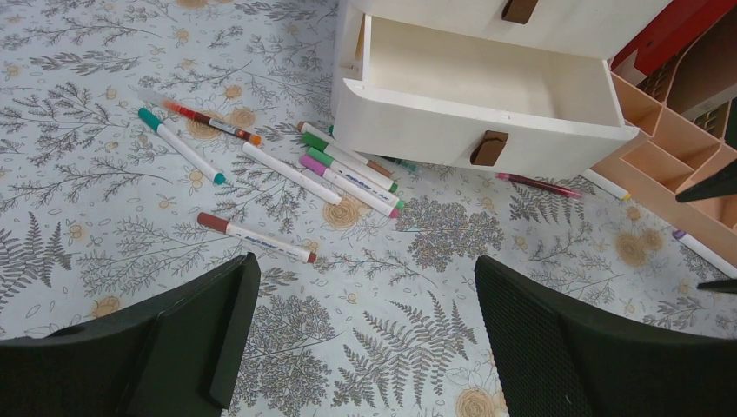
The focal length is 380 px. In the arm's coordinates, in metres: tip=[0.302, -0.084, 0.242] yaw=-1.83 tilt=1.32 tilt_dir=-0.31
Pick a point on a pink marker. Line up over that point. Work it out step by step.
Pink marker: pixel (318, 168)
Where the gripper would land: (319, 333)
Gap right in the picture ≈ -0.013 m
Gap up in the picture ≈ 0.173 m
Picture right, in the arm's axes = (cos(yaw), sin(yaw)) = (cos(-1.83), sin(-1.83)) = (-0.256, -0.967)
Picture up, in the arm's axes = (-sin(yaw), cos(yaw)) = (0.967, -0.256)
Move = gap right × picture right + gap up × picture up = -0.013 × (-0.256, -0.967) + 0.173 × (0.967, -0.256) = (0.171, -0.032) m
New position = tip + move = (0.302, -0.084) + (0.171, -0.032) = (0.473, -0.116) m
Distance to move = √(0.171² + (-0.032)²) = 0.174 m
Lined up to begin with (within 0.02 m)? 0.174 ≥ 0.02, so no
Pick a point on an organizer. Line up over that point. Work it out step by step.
Organizer: pixel (464, 71)
Where the gripper would land: (319, 333)
Gap right in the picture ≈ 0.132 m
Gap up in the picture ≈ 0.264 m
Picture right, in the arm's axes = (cos(yaw), sin(yaw)) = (cos(-1.83), sin(-1.83)) = (-0.256, -0.967)
Picture up, in the arm's axes = (-sin(yaw), cos(yaw)) = (0.967, -0.256)
Move = gap right × picture right + gap up × picture up = 0.132 × (-0.256, -0.967) + 0.264 × (0.967, -0.256) = (0.221, -0.195) m
New position = tip + move = (0.302, -0.084) + (0.221, -0.195) = (0.523, -0.279) m
Distance to move = √(0.221² + (-0.195)²) = 0.295 m
Lined up to begin with (within 0.02 m)? 0.295 ≥ 0.02, so no
